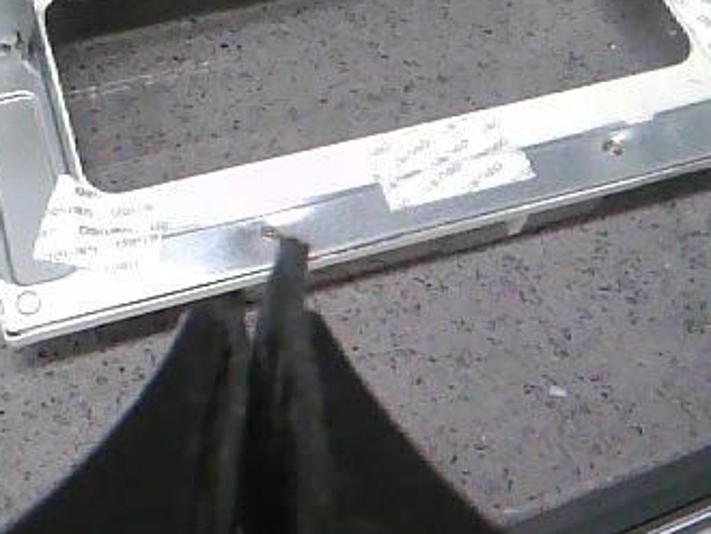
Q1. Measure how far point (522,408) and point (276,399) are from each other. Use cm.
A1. 24.6 centimeters

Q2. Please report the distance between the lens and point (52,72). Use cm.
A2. 34.1 centimeters

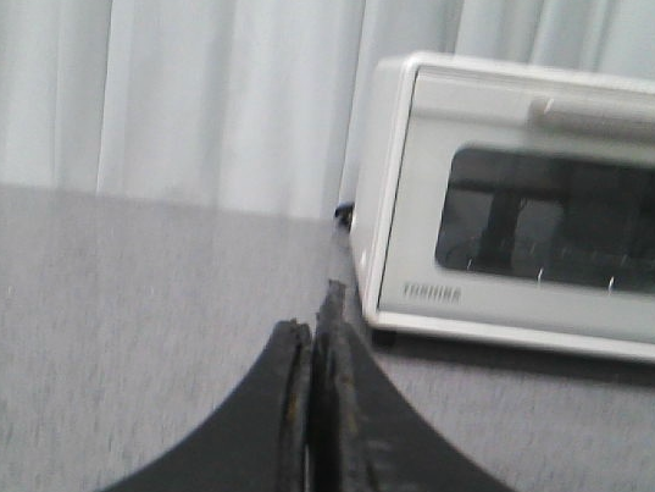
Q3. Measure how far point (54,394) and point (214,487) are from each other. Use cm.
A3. 31.1 centimeters

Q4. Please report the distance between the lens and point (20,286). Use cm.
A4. 47.2 centimeters

